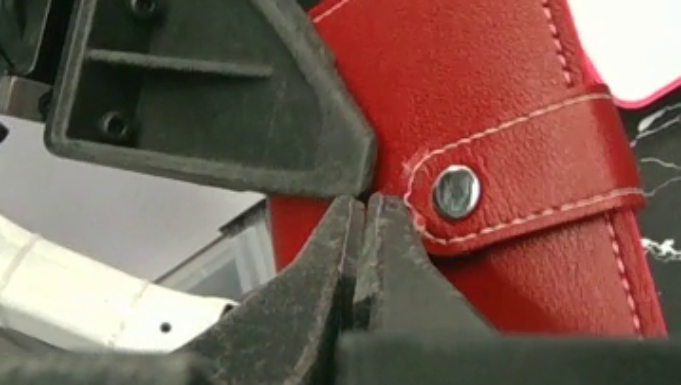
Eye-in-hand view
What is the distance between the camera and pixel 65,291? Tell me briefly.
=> 529 mm, roughly.
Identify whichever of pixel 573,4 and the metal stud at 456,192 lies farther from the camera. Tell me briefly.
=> Pixel 573,4 is deeper.
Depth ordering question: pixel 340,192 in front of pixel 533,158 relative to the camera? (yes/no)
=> no
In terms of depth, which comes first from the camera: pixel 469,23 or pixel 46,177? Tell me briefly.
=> Pixel 469,23, it seems.
